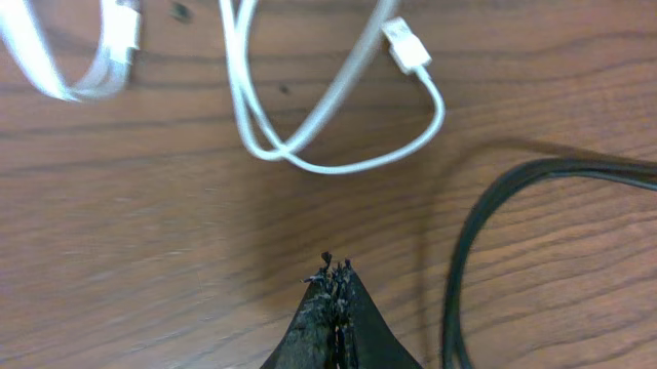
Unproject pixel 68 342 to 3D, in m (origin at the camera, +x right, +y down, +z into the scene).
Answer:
(-0.102, 0.063, 0.130)

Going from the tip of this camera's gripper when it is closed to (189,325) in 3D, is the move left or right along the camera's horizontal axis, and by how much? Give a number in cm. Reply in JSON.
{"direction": "left", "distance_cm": 5.6}

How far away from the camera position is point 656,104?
0.176m

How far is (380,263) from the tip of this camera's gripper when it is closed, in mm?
58

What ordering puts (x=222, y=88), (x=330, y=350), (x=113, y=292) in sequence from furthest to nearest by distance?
(x=222, y=88), (x=113, y=292), (x=330, y=350)

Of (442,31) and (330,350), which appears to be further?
(442,31)

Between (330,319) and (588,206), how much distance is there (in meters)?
0.157

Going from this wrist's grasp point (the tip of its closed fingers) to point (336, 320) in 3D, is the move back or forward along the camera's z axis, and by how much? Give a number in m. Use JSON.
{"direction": "back", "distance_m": 0.022}

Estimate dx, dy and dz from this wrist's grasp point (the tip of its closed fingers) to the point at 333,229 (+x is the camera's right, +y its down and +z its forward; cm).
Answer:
(0.4, -1.4, 5.4)

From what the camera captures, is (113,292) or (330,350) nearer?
(330,350)

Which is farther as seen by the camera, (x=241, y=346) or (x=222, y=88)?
(x=222, y=88)

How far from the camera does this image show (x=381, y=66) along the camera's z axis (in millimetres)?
165

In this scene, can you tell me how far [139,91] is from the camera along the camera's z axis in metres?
0.152

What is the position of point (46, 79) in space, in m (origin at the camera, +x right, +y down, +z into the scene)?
(-0.126, -0.047, 0.149)

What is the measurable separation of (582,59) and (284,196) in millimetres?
175

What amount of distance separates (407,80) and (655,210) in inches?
5.49

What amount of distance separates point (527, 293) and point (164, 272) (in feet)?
0.526

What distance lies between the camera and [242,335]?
0.137 m

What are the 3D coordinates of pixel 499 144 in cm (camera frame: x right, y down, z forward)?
(8.6, -1.9, 16.4)

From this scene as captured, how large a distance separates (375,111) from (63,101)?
14.2 centimetres

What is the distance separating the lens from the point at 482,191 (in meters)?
0.159

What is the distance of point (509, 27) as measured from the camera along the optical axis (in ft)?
0.583

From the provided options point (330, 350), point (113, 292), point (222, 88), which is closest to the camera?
point (330, 350)

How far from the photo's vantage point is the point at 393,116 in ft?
0.529

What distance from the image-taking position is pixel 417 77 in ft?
0.546

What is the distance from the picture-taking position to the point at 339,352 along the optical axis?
2.43 inches

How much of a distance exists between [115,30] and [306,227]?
0.128 m
